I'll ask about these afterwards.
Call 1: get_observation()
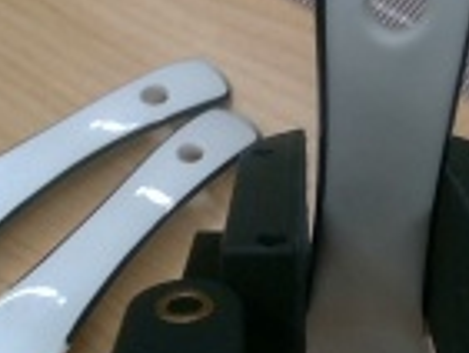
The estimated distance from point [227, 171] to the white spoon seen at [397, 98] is 100 mm.
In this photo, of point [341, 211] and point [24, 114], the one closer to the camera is point [341, 211].
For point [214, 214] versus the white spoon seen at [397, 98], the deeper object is point [214, 214].
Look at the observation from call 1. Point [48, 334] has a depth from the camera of 158 mm.
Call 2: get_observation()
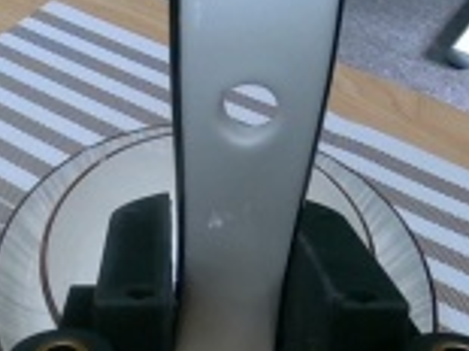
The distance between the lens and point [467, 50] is 1517 mm.
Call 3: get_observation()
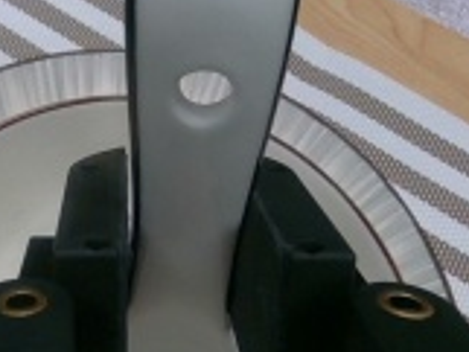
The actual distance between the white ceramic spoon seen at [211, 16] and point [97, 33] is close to 193 mm.
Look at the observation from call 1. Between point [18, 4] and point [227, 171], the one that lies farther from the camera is point [18, 4].
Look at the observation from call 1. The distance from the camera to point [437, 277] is 90 mm.
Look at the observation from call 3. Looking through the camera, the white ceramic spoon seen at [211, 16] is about 78 mm away.
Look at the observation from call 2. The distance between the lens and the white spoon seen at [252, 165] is 86 mm.
